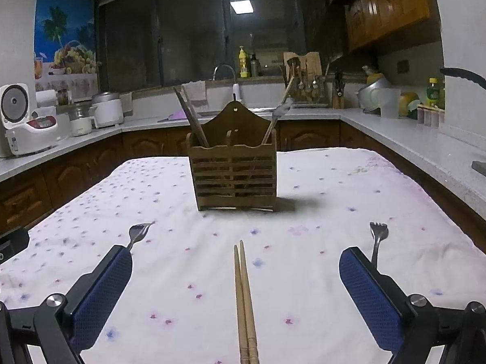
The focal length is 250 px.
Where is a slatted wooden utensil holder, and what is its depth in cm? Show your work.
Position in the image: (234, 174)
Opposite edges: (231, 102), (232, 207)
Span in pixels = √((232 − 231)² + (207 − 102)²) = 105 px
True span ≈ 18.9 cm
Distance = focal length × true span / span in pixels = 250 × 18.9 / 105 = 45.0 cm
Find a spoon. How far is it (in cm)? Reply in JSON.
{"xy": [137, 232], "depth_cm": 36.9}
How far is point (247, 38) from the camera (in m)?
1.899
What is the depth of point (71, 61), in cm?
174.2
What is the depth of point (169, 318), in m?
0.215
